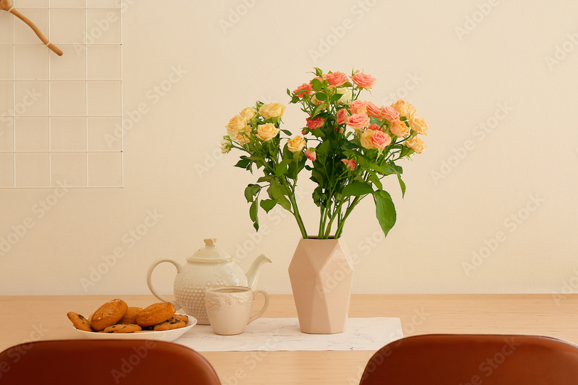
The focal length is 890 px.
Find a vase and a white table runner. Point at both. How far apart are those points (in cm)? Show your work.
Vase: pixel (321, 285), depth ≈ 162.3 cm
White table runner: pixel (295, 337), depth ≈ 163.1 cm
Difference in the image plane ≈ 10.7 cm
Depth difference = 163.1 − 162.3 = 0.8 cm
Total distance = √(difference in the image plane² + depth difference²) = √(10.7² + 0.8²) = 10.7 cm
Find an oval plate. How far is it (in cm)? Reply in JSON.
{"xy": [141, 334], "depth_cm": 149.2}
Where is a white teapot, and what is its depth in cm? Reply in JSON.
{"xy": [205, 277], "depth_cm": 168.0}
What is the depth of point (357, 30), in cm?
241.2
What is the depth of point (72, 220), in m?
2.42
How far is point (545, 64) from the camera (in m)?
2.40
